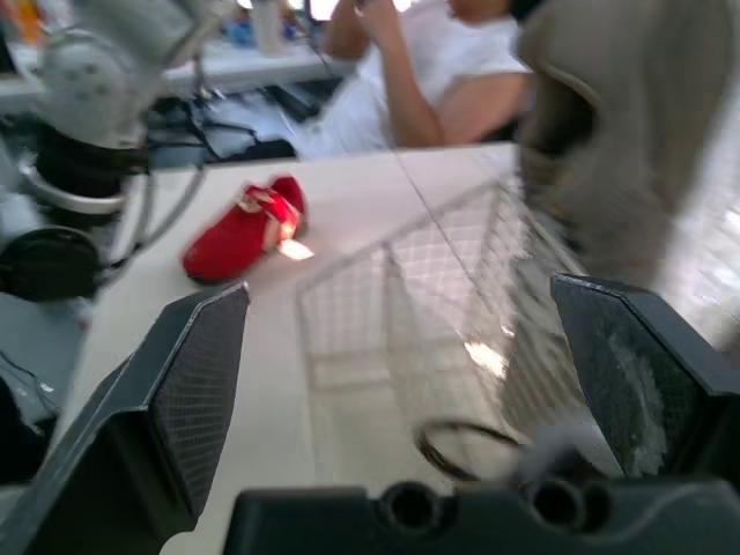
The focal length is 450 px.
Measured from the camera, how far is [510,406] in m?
0.323

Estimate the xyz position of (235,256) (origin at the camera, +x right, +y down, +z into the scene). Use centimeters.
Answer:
(-14.0, -2.3, 46.7)

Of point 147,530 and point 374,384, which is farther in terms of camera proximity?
point 374,384

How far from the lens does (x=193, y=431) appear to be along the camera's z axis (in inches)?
2.76

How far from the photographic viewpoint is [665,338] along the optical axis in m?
0.066

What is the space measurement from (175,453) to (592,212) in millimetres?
201

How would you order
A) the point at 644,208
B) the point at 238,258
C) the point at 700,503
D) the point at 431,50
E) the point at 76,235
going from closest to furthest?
the point at 700,503 → the point at 644,208 → the point at 76,235 → the point at 238,258 → the point at 431,50

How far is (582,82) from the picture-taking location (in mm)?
182

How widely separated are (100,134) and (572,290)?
0.972 ft

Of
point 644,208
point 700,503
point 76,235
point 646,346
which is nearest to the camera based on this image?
point 700,503

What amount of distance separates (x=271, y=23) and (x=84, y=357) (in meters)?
1.000

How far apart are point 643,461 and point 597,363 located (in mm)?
19

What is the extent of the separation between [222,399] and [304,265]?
41.8cm

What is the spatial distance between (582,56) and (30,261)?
334mm

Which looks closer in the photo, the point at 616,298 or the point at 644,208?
the point at 616,298

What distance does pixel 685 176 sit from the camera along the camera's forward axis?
17.5 cm

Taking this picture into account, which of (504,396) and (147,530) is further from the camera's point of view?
(504,396)

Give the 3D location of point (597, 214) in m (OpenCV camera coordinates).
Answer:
(0.105, -0.029, 0.206)

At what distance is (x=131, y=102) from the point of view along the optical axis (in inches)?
10.79

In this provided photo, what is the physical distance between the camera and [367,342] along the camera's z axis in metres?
0.416

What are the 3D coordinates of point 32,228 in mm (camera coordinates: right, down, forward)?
(-216, -32, 284)

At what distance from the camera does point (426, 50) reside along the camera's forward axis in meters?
0.933

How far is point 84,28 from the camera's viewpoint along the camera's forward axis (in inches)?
9.89
